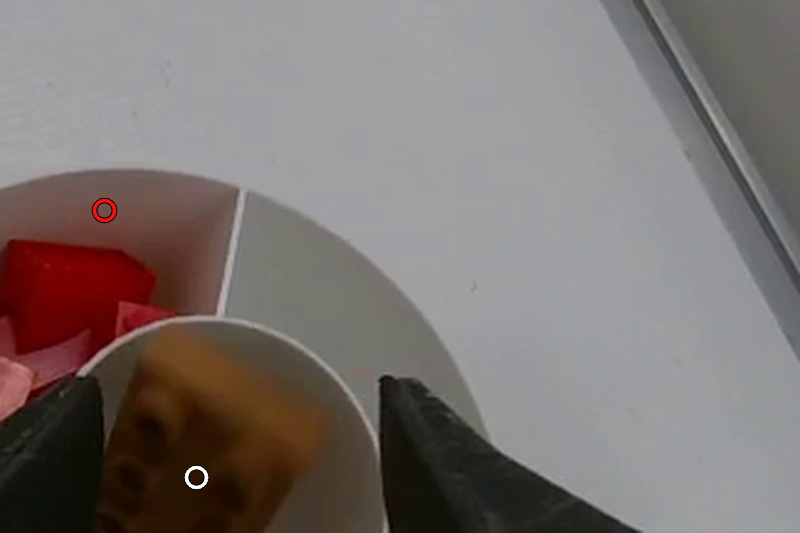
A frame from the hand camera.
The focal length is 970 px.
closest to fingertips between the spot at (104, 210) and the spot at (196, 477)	spot at (196, 477)
